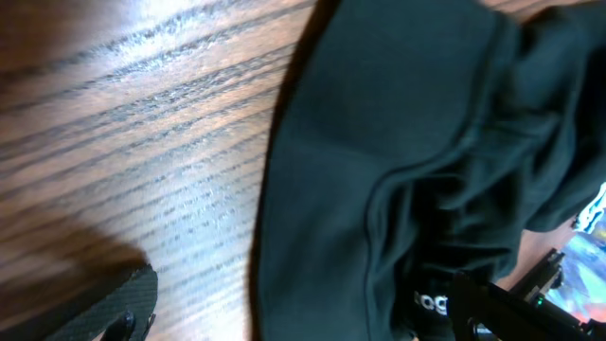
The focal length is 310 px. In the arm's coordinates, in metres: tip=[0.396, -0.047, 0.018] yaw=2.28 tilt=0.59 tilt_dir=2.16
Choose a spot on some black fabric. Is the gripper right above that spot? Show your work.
Black fabric: pixel (436, 152)
Going straight down, the gripper lands at: (260, 229)
Gap right in the picture ≈ 0.072 m
Gap up in the picture ≈ 0.021 m
Picture right, in the arm's axes = (cos(yaw), sin(yaw)) = (cos(2.28), sin(2.28)) = (-0.651, 0.759)
Picture up, in the arm's axes = (-sin(yaw), cos(yaw)) = (-0.759, -0.651)
Move = gap right × picture right + gap up × picture up = 0.072 × (-0.651, 0.759) + 0.021 × (-0.759, -0.651) = (-0.063, 0.041) m
Target = tip + move = (0.396, -0.047) + (-0.063, 0.041) = (0.333, -0.006) m
Length of the move = √((-0.063)² + 0.041²) = 0.075 m
Lined up (within 0.02 m)? 0.075 ≥ 0.02, so no
